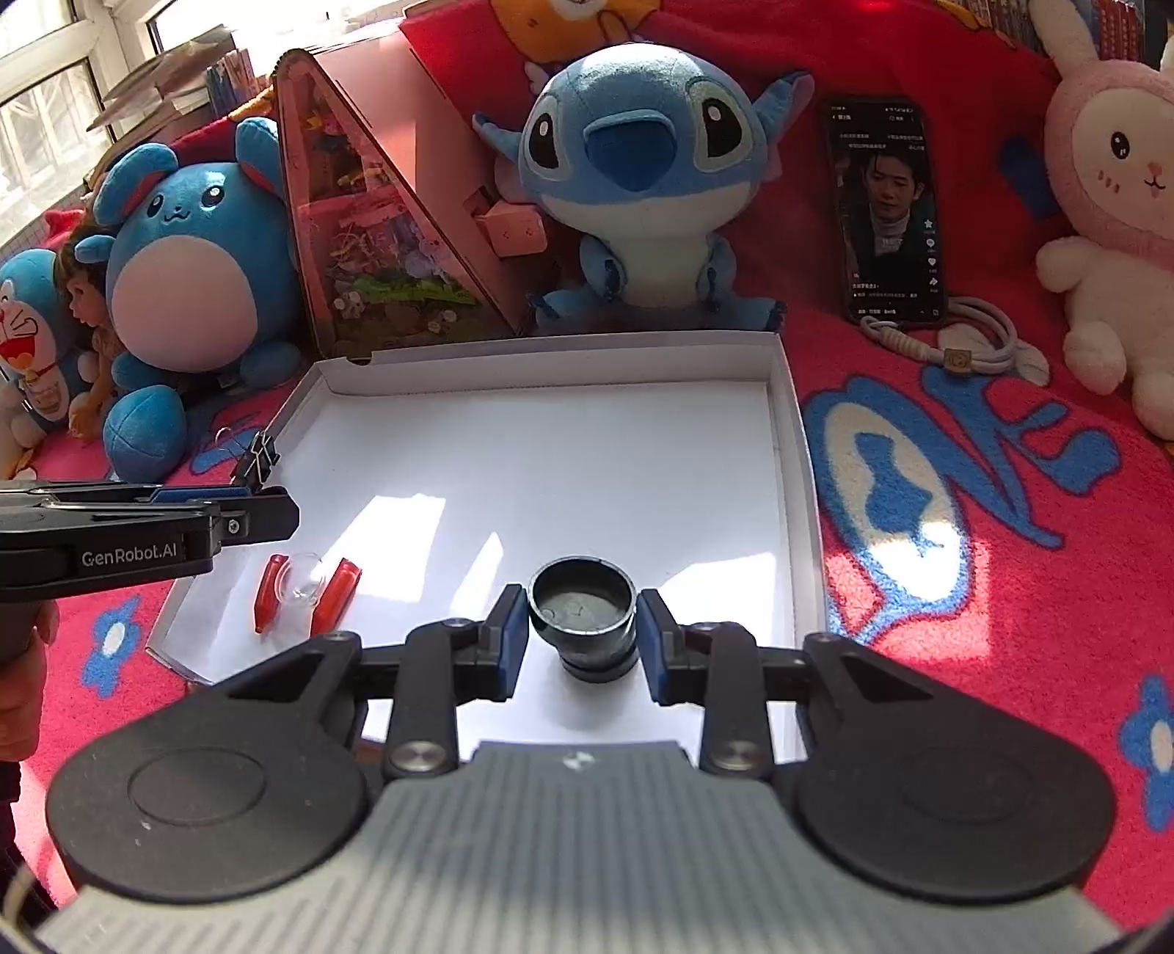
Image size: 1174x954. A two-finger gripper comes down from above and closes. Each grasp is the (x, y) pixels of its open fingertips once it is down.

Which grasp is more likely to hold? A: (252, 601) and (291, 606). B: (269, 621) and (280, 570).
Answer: A

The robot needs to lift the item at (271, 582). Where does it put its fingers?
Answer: [[240, 597], [308, 602]]

